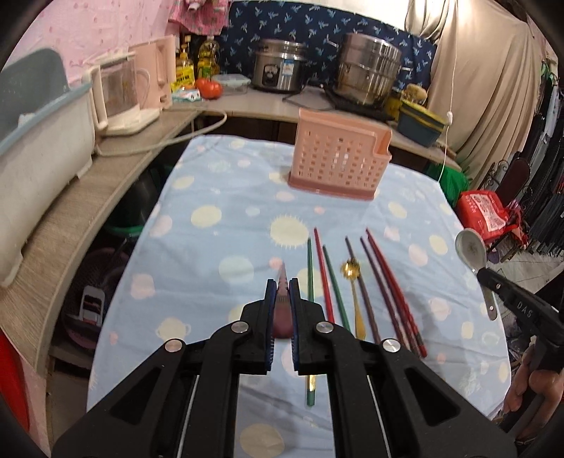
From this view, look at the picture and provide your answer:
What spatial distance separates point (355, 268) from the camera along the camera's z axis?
0.988 ft

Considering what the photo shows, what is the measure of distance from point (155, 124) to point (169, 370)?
598 millimetres

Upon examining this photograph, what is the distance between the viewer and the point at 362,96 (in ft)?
2.444

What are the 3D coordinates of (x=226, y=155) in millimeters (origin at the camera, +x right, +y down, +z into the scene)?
(-132, -171, 478)

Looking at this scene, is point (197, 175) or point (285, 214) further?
point (197, 175)

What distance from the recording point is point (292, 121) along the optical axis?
2.115 feet

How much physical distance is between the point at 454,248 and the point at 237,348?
0.498 m

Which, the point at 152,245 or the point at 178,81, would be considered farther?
the point at 178,81

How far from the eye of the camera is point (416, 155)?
806 mm

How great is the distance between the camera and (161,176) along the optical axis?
2.069 feet

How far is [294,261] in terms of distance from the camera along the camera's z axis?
1.011 feet

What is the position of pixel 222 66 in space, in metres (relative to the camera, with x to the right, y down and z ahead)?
(-0.356, -0.960, 0.980)

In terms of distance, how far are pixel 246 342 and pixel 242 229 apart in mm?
276

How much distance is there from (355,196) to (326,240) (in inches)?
5.70

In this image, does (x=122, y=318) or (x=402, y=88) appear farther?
(x=402, y=88)

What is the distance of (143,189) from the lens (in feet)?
1.724

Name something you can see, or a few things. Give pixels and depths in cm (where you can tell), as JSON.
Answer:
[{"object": "kettle", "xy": [120, 95], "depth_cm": 35.1}, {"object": "steel pot", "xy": [366, 73], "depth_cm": 65.3}, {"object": "dark red chopstick", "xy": [282, 303]}, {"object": "white bin", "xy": [38, 148]}, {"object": "gold spoon", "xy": [352, 277], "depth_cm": 29.7}, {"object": "pink perforated holder", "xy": [339, 160], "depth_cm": 37.1}]

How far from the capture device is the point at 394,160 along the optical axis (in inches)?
33.22
